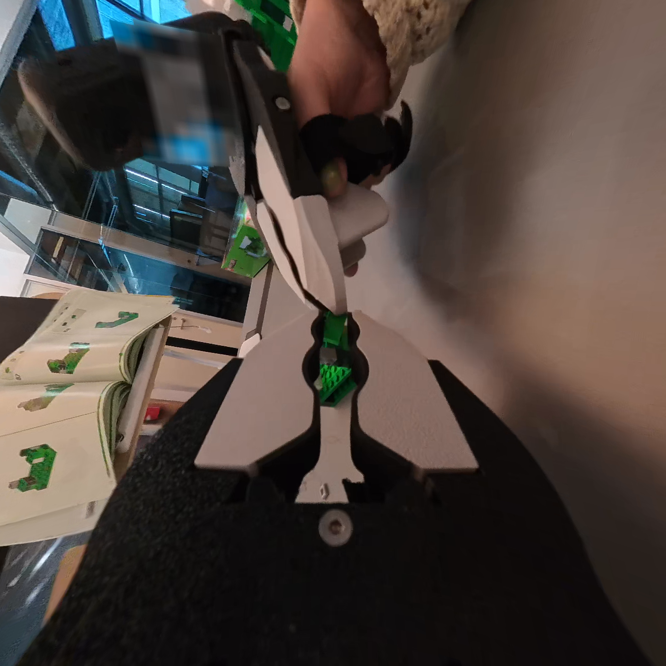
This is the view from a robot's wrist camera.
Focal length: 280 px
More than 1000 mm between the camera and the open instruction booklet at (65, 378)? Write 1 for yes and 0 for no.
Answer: 0
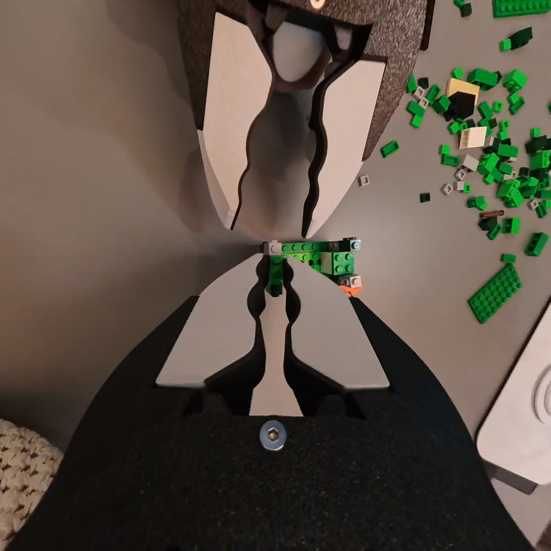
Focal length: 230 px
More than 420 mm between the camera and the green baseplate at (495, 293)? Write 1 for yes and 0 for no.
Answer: 0
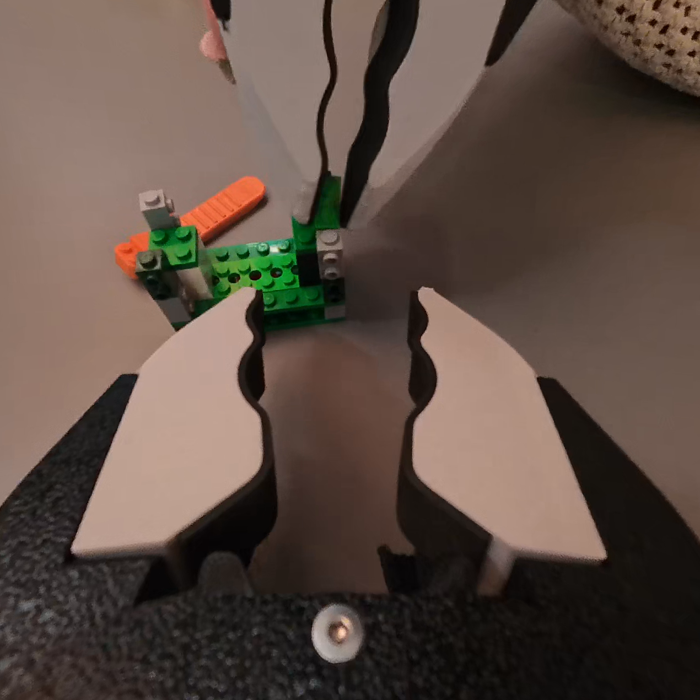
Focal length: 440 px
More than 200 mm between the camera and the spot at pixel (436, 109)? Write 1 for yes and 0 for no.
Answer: 0
